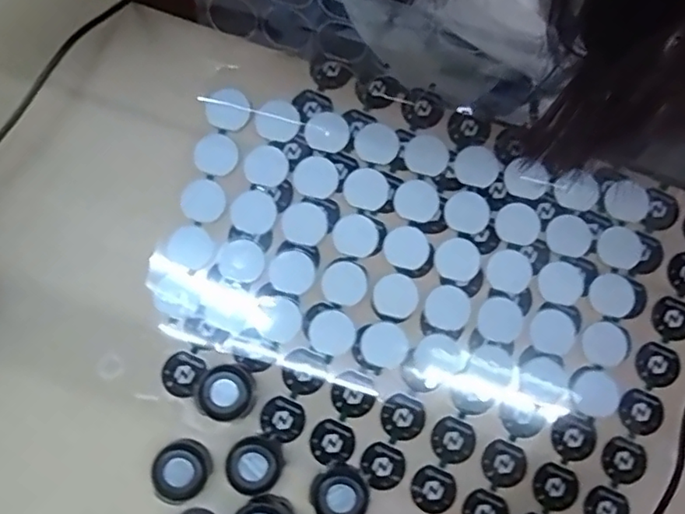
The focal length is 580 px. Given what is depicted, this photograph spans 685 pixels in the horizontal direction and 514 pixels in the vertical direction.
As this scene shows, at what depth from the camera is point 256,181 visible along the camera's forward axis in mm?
330

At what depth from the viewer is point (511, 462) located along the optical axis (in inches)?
12.16

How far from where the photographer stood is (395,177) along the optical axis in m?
0.33

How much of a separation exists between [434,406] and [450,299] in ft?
0.19

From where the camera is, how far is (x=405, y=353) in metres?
0.32

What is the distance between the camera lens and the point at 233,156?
331 mm

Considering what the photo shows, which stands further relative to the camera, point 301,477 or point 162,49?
point 162,49

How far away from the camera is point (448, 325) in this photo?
320 mm

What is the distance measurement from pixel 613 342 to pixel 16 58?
368mm

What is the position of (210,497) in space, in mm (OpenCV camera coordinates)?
(-68, 124, 301)

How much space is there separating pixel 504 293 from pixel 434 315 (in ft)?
0.13

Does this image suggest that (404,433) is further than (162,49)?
No

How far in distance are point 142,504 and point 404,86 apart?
0.918 feet

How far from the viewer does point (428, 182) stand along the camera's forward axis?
332 millimetres

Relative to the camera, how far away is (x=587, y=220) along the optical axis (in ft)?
1.09

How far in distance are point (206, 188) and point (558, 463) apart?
24.4 centimetres

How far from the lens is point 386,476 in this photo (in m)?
0.31

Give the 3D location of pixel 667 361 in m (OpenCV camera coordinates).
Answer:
(0.179, 0.058, 0.320)

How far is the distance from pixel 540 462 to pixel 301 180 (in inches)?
7.92

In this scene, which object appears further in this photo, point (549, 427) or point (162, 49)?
point (162, 49)

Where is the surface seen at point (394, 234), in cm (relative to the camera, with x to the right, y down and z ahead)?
(2.9, -1.2, 32.6)
